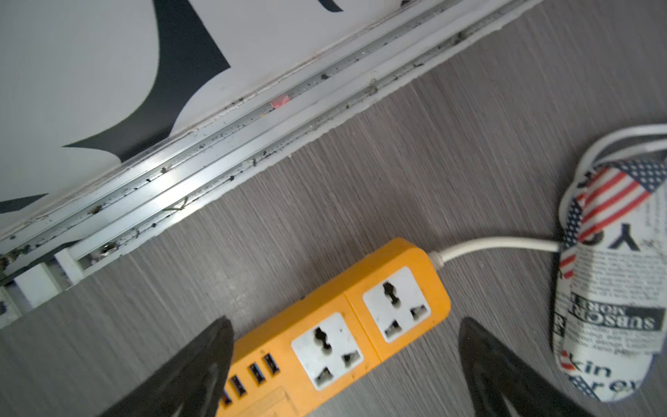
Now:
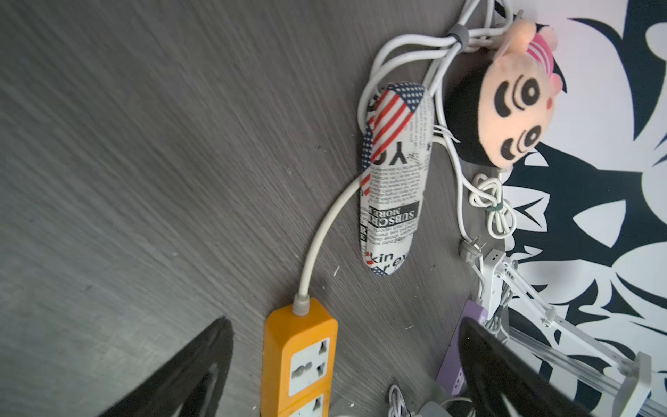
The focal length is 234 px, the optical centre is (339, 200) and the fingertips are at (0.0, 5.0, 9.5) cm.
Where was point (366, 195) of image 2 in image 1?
[567, 278]
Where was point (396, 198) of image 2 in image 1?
[619, 292]
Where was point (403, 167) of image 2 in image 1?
[633, 255]
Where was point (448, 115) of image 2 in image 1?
out of view
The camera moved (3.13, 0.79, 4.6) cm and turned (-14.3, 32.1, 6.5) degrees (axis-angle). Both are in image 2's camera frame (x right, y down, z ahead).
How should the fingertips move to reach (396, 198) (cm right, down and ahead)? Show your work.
In image 1: (619, 292)
Lens distortion: small, but non-square pixels can throw off triangulation
Depth by eye ≈ 18.6 cm
Right of the camera = (x - centre x) × depth / focal length = (396 - 339) × 18.6 / 234 = 4.5 cm
Down from the camera = (y - centre y) × depth / focal length = (198 - 200) × 18.6 / 234 = -0.2 cm
From the fingertips = (right, down, depth) - fingertips = (4.5, -0.2, 18.6) - (0.0, 5.0, 9.5) = (4.5, -5.2, 9.1) cm
Between the fingers? no
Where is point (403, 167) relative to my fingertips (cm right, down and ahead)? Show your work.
In image 1: (633, 255)
Lens distortion: small, but non-square pixels can throw off triangulation
Depth by eye ≈ 17.7 cm
Right of the camera = (x - centre x) × depth / focal length = (403 - 339) × 17.7 / 234 = 4.8 cm
Down from the camera = (y - centre y) × depth / focal length = (167 - 200) × 17.7 / 234 = -2.5 cm
From the fingertips = (right, down, depth) - fingertips = (4.8, -2.5, 17.7) - (0.0, 5.0, 9.5) = (4.8, -7.5, 8.2) cm
Between the fingers? no
